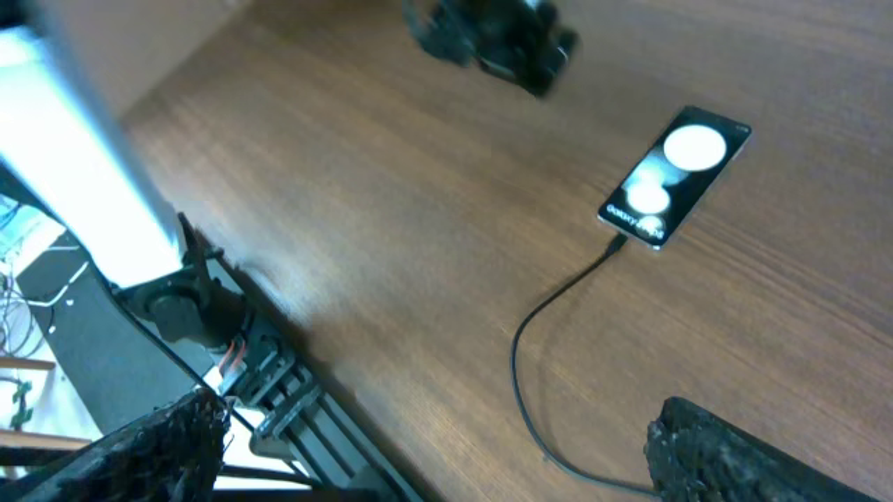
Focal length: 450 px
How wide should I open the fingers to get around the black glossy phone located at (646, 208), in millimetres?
Close to 71 millimetres.
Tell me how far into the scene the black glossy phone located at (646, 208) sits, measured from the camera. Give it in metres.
0.444 metres from the camera.
